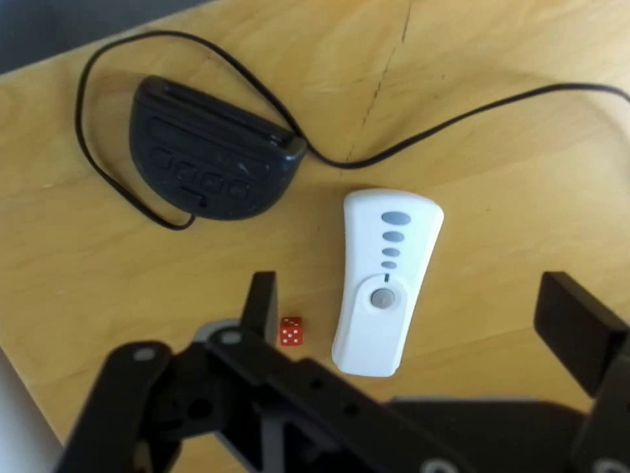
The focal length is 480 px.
Seen from the camera, the spot at 223,148 lies at a depth of 264 millimeters.
Seen from the camera, the spot at 555,50 lies at a depth of 288 millimeters.
Between the spot at 573,194 and the spot at 204,121, the nearer to the camera turns out to be the spot at 204,121.
The depth of the spot at 328,23 exceeds that of the spot at 350,397 by 194 millimeters.
The picture puts the spot at 312,355 at a depth of 362 millimeters.
Measured in 3D, the distance from the spot at 223,148 to the spot at 312,355 is 175 millimeters.
Straight-line distance, the spot at 573,194 to the spot at 350,397: 289 millimeters.
